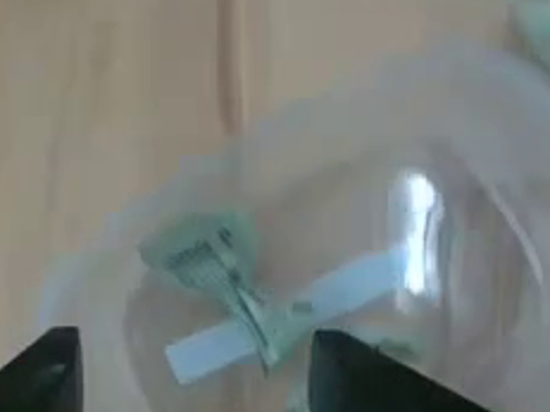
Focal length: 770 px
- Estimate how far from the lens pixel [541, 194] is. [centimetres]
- 23.6 cm
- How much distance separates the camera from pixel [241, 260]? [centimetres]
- 23.5 cm
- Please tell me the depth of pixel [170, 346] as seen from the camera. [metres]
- 0.232 m
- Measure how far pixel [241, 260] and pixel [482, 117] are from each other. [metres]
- 0.081 m
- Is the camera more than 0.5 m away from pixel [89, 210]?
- no
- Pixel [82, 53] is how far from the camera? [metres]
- 0.248 m
